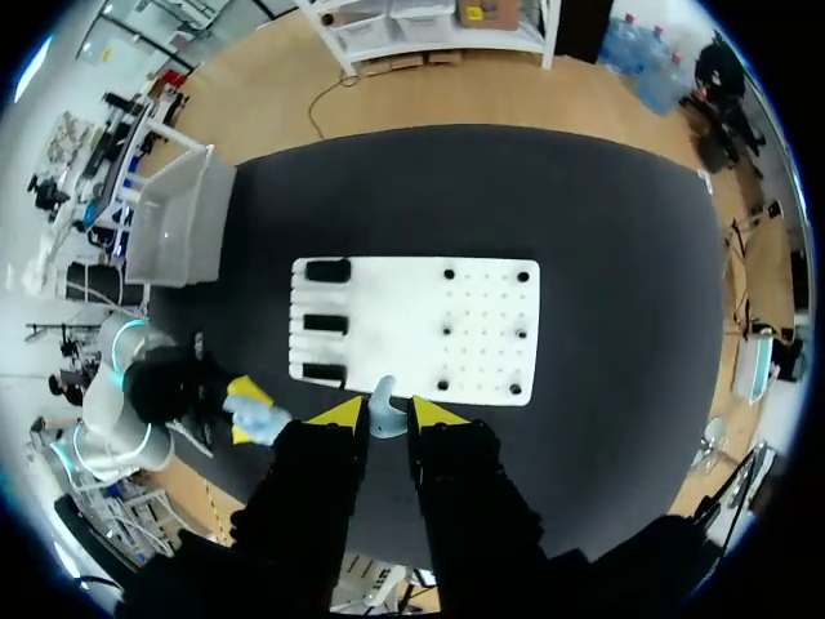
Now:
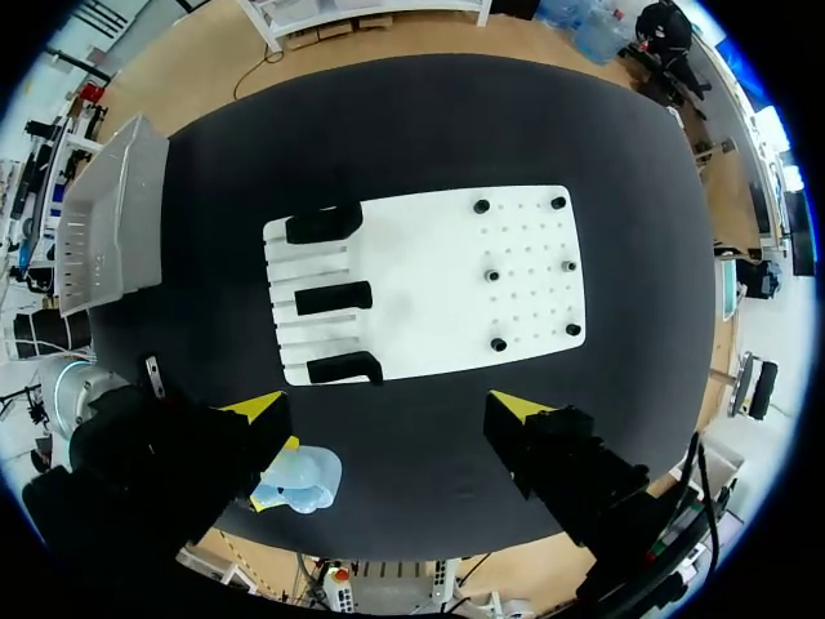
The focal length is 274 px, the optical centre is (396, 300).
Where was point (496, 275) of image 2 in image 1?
[452, 331]
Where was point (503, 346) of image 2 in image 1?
[446, 387]
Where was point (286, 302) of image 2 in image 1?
[300, 318]
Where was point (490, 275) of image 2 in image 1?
[446, 330]
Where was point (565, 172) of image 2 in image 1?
[542, 247]
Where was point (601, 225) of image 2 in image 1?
[570, 300]
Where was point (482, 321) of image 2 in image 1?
[433, 365]
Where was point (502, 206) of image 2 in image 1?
[468, 276]
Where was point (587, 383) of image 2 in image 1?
[527, 441]
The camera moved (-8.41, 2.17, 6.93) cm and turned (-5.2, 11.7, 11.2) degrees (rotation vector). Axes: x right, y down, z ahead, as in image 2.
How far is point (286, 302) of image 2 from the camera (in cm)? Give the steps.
Same point in image 1: (300, 318)
Lens distortion: small
With the camera's turn undone = (300, 318) rotated by (5.2, -11.7, -11.2) degrees = (236, 320)
Parallax in x = 236 - 286 = -50 px
Pixels from centre = 236 - 396 = -160 px
Depth = (focal length * move right - pixels from centre * move ahead) / parallax = (274 * (-8.41) - (-160) * 6.93) / (-50) = (-2304.34 - (-1108.8)) / (-50) = -1195.54 / (-50) = 23.9 cm
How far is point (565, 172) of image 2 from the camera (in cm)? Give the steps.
Same point in image 1: (542, 247)
Lens distortion: too large to triangulate
Estimated depth: about 21.6 cm
